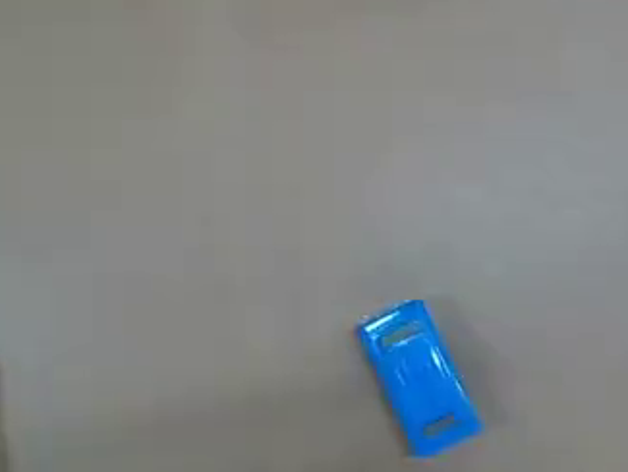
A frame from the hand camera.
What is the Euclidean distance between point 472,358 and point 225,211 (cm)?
22

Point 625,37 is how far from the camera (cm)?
55

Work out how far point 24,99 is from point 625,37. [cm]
47

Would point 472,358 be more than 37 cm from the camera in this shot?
yes

